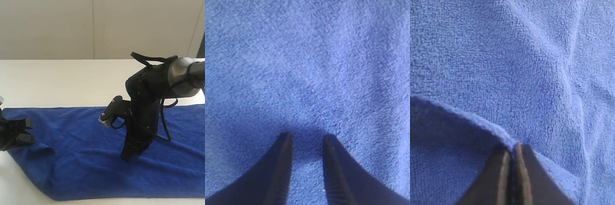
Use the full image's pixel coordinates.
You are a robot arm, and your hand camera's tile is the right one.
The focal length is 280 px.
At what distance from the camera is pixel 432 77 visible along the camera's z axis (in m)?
0.128

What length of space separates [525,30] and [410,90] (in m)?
0.071

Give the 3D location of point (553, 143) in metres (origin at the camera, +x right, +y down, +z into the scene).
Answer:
(0.023, 0.023, 0.157)

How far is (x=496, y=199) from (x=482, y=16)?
0.099m

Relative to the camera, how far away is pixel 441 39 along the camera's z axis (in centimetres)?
13.3

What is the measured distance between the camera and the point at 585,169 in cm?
16.8

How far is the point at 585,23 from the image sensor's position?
0.633ft

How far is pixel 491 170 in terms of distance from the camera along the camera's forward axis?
9.3cm

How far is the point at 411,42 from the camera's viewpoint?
0.125 m

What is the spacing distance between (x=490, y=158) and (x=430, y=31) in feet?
0.221

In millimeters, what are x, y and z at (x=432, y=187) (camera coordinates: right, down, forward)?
(-34, 36, 121)

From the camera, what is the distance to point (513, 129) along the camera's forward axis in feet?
0.482

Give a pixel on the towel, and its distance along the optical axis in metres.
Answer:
(555, 50), 0.169 metres

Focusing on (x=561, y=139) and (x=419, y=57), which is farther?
(x=561, y=139)

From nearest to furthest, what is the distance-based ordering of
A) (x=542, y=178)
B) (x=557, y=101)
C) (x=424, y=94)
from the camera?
(x=542, y=178) < (x=424, y=94) < (x=557, y=101)

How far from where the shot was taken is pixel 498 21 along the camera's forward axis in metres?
0.149

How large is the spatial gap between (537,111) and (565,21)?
2.58 inches

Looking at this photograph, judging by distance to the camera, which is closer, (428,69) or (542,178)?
(542,178)
